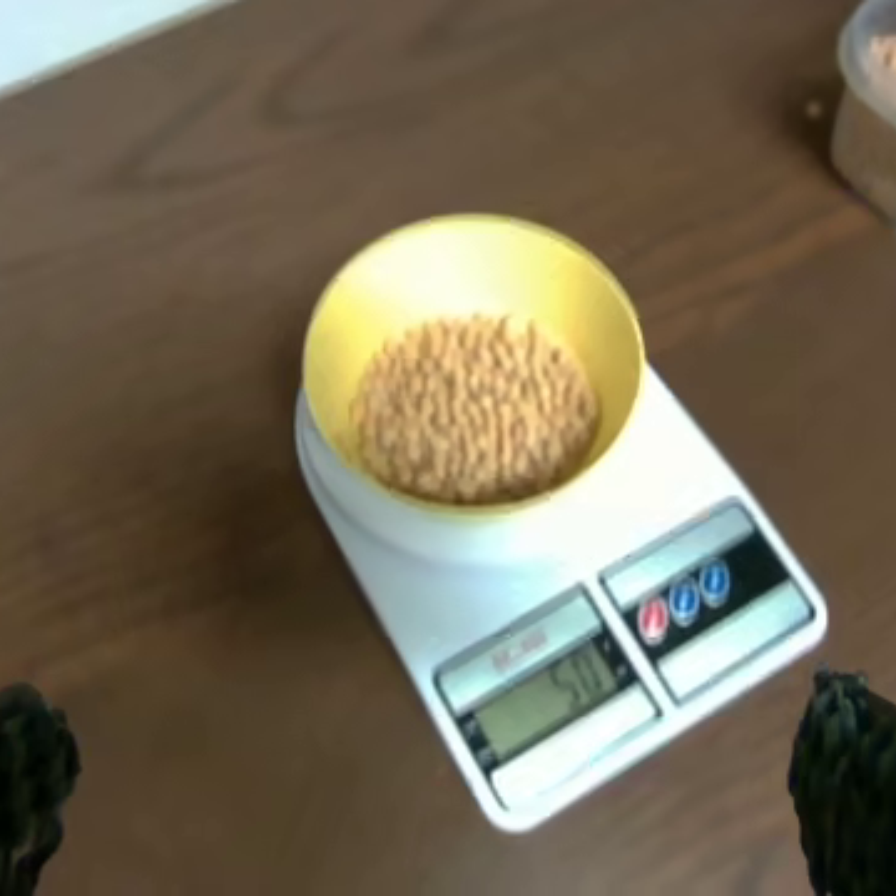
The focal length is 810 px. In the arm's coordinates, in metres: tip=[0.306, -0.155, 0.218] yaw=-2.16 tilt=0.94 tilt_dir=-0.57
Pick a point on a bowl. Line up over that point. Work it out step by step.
Bowl: pixel (469, 270)
Where the gripper would land: (444, 828)
Gap right in the image ≈ 0.010 m
Gap up in the image ≈ 0.199 m
Image right, in the arm's axes = (cos(yaw), sin(yaw)) = (cos(-2.16), sin(-2.16)) = (-0.556, -0.831)
Image up, in the arm's axes = (-sin(yaw), cos(yaw)) = (0.831, -0.556)
Move = gap right · image right + gap up · image up = 0.010 · (-0.556, -0.831) + 0.199 · (0.831, -0.556) = (0.160, -0.119) m
Target = tip + move = (0.306, -0.155) + (0.160, -0.119) = (0.466, -0.274) m
Distance to move = √(0.160² + (-0.119)²) = 0.199 m
Already lined up (within 0.02 m)? 0.199 ≥ 0.02, so no
